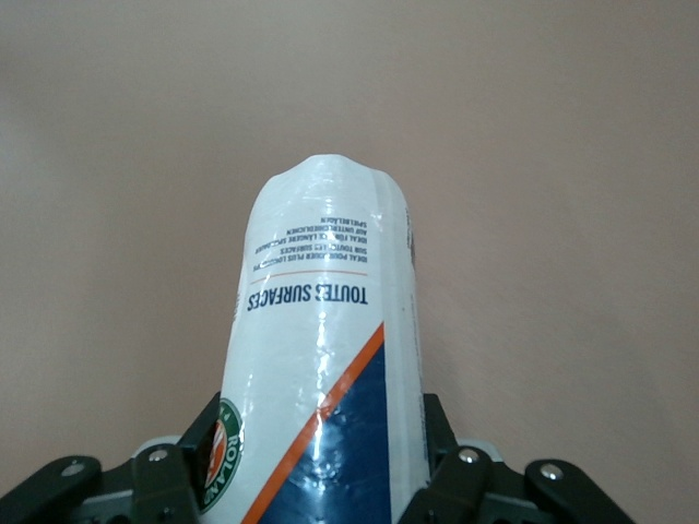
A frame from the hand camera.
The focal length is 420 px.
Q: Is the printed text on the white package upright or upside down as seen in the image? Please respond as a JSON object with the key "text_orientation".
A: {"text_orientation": "upside down"}
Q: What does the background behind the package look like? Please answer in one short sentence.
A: The background is a plain, beige-brown surface.
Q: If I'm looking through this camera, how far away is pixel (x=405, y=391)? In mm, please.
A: The camera is 126mm from pixel (x=405, y=391).
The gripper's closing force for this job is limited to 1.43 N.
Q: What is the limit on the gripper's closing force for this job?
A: 1.43 N
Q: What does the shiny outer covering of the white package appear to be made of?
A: Glossy plastic film
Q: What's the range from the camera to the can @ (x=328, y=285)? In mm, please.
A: About 135mm.
